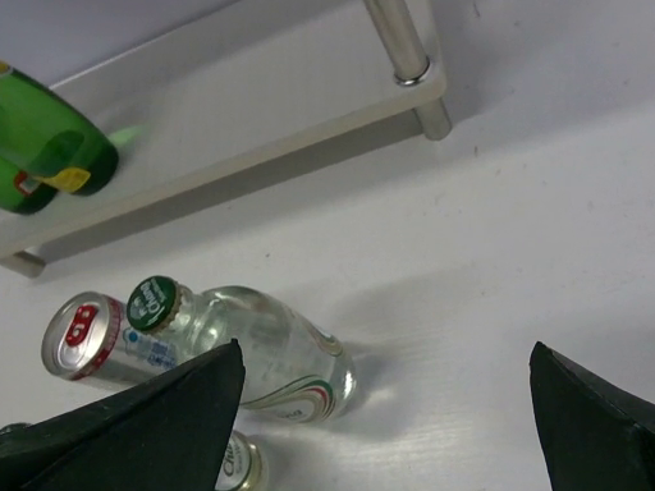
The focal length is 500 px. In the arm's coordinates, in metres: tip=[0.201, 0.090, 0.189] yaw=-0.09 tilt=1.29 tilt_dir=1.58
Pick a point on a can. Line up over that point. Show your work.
Can: pixel (91, 343)
Going straight down, the gripper lands at: (501, 436)
Offset right in the image ≈ -0.200 m
Offset up in the image ≈ 0.042 m
Image right, in the arm's axes = (cos(yaw), sin(yaw)) = (cos(-0.09), sin(-0.09)) = (0.996, -0.090)
Image up, in the arm's axes = (-sin(yaw), cos(yaw)) = (0.090, 0.996)
Move = offset right · image right + offset up · image up = -0.200 · (0.996, -0.090) + 0.042 · (0.090, 0.996) = (-0.195, 0.060) m
New position = tip + move = (0.201, 0.090) + (-0.195, 0.060) = (0.006, 0.150) m
Length of the move = √((-0.195)² + 0.060²) = 0.204 m
Lined up already (within 0.02 m)? 0.204 ≥ 0.02, so no
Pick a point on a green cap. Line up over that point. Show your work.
Green cap: pixel (151, 304)
Going straight down, the gripper lands at: (501, 436)
Offset right in the image ≈ -0.119 m
Offset up in the image ≈ 0.040 m
Image right, in the arm's axes = (cos(yaw), sin(yaw)) = (cos(-0.09), sin(-0.09)) = (0.996, -0.090)
Image up, in the arm's axes = (-sin(yaw), cos(yaw)) = (0.090, 0.996)
Move = offset right · image right + offset up · image up = -0.119 · (0.996, -0.090) + 0.040 · (0.090, 0.996) = (-0.115, 0.051) m
New position = tip + move = (0.201, 0.090) + (-0.115, 0.051) = (0.086, 0.141) m
Length of the move = √((-0.115)² + 0.051²) = 0.126 m
Lined up already (within 0.02 m)? 0.126 ≥ 0.02, so no
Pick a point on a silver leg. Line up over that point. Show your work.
Silver leg: pixel (401, 30)
Going straight down, the gripper lands at: (501, 436)
Offset right in the image ≈ -0.027 m
Offset up in the image ≈ 0.244 m
Image right, in the arm's axes = (cos(yaw), sin(yaw)) = (cos(-0.09), sin(-0.09)) = (0.996, -0.090)
Image up, in the arm's axes = (-sin(yaw), cos(yaw)) = (0.090, 0.996)
Move = offset right · image right + offset up · image up = -0.027 · (0.996, -0.090) + 0.244 · (0.090, 0.996) = (-0.005, 0.245) m
New position = tip + move = (0.201, 0.090) + (-0.005, 0.245) = (0.196, 0.335) m
Length of the move = √((-0.005)² + 0.245²) = 0.245 m
Lined up already (within 0.02 m)? 0.245 ≥ 0.02, so no
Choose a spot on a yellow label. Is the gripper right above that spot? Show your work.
Yellow label: pixel (72, 178)
Going straight down, the gripper lands at: (501, 436)
Offset right in the image ≈ -0.329 m
Offset up in the image ≈ 0.213 m
Image right, in the arm's axes = (cos(yaw), sin(yaw)) = (cos(-0.09), sin(-0.09)) = (0.996, -0.090)
Image up, in the arm's axes = (-sin(yaw), cos(yaw)) = (0.090, 0.996)
Move = offset right · image right + offset up · image up = -0.329 · (0.996, -0.090) + 0.213 · (0.090, 0.996) = (-0.309, 0.242) m
New position = tip + move = (0.201, 0.090) + (-0.309, 0.242) = (-0.108, 0.332) m
Length of the move = √((-0.309)² + 0.242²) = 0.392 m
Lined up (within 0.02 m)? 0.392 ≥ 0.02, so no
